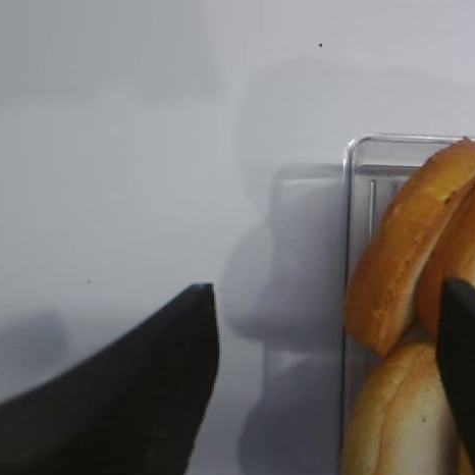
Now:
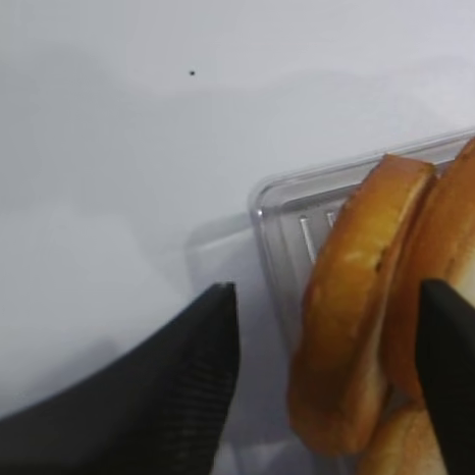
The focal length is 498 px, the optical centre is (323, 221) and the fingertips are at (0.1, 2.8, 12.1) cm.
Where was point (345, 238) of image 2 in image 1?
[427, 177]
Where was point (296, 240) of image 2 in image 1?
[363, 196]
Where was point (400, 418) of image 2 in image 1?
[414, 346]
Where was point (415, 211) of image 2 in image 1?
out of view
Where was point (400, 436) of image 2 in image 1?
[411, 356]
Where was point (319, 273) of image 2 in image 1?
[402, 195]
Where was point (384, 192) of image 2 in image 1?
[462, 156]
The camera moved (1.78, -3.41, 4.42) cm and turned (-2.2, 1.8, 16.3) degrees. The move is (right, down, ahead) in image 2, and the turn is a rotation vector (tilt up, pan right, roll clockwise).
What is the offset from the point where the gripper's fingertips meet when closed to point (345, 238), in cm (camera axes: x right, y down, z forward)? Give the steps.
Match in image 1: (427, 177)
Lens distortion: small
With the camera's turn undone = (427, 177) rotated by (2.2, -1.8, -16.3) degrees = (392, 133)
Disparity in y = 133 - 238 = -105 px
Pixels from centre = 133 - 221 = -88 px
Depth = (focal length × move down - pixels from centre × move ahead) / disparity = (498 × (-3.41) - (-88) × 4.42) / (-105) = (-1698.18 - (-388.96)) / (-105) = -1309.22 / (-105) = 12.5 cm
Right of the camera = (x - centre x) × depth / focal length = (345 - 323) × 12.5 / 498 = 0.6 cm
Down from the camera = (y - centre y) × depth / focal length = (238 - 221) × 12.5 / 498 = 0.4 cm
From the fingertips = (right, down, depth) - fingertips = (0.6, 0.4, 12.5) - (0.1, 2.8, 12.1) = (0.5, -2.4, 0.4) cm
Between the fingers? no
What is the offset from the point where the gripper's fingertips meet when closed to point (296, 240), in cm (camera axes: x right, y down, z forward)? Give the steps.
Match in image 1: (363, 196)
Lens distortion: small
With the camera's turn undone = (363, 196) rotated by (2.2, -1.8, -16.3) degrees = (336, 169)
Disparity in y = 169 - 240 = -71 px
Pixels from centre = 169 - 221 = -52 px
Depth = (focal length × move down - pixels from centre × move ahead) / disparity = (498 × (-3.41) - (-52) × 4.42) / (-71) = (-1698.18 - (-229.84)) / (-71) = -1468.34 / (-71) = 20.7 cm
Right of the camera = (x - centre x) × depth / focal length = (296 - 323) × 20.7 / 498 = -1.1 cm
Down from the camera = (y - centre y) × depth / focal length = (240 - 221) × 20.7 / 498 = 0.8 cm
From the fingertips = (right, down, depth) - fingertips = (-1.1, 0.8, 20.7) - (0.1, 2.8, 12.1) = (-1.2, -2.0, 8.6) cm
Between the fingers? no
